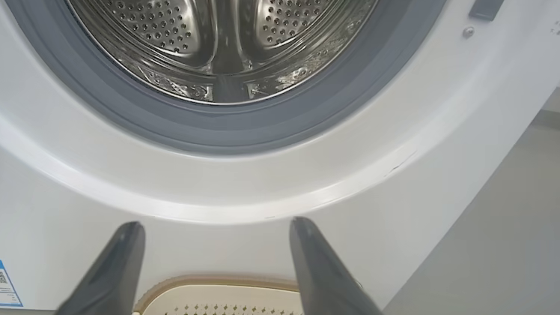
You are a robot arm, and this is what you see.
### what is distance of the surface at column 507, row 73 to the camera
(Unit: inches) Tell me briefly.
The surface at column 507, row 73 sits 12.7 in from the camera.

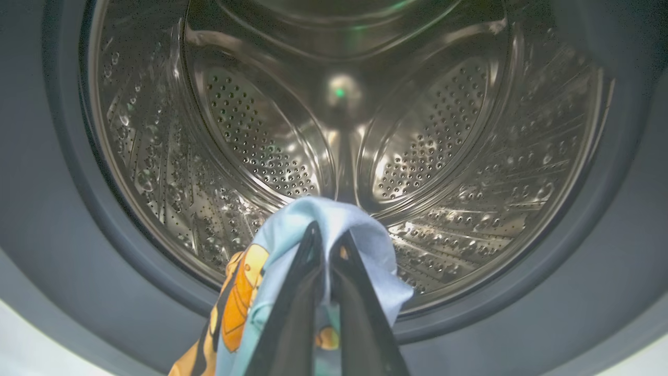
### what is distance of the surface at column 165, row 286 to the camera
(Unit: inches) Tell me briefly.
The surface at column 165, row 286 sits 7.3 in from the camera.

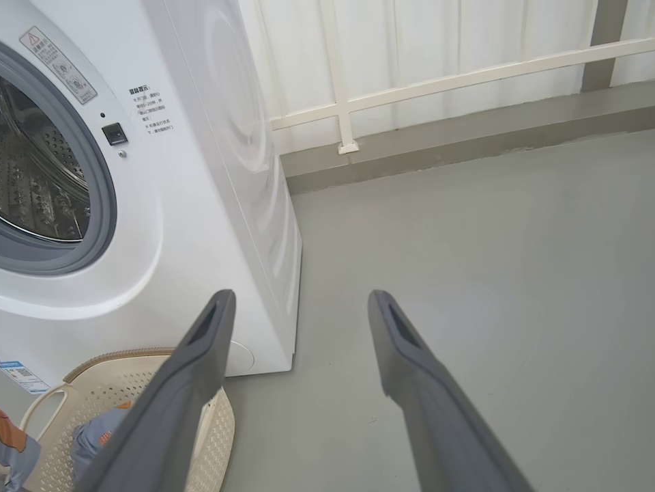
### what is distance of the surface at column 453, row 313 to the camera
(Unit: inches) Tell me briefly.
The surface at column 453, row 313 sits 25.0 in from the camera.

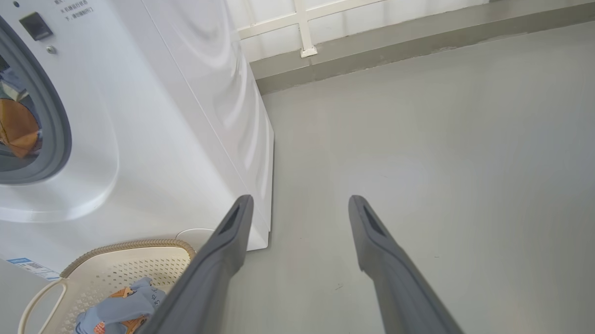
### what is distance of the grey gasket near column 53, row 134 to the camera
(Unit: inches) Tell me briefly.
The grey gasket near column 53, row 134 sits 11.5 in from the camera.

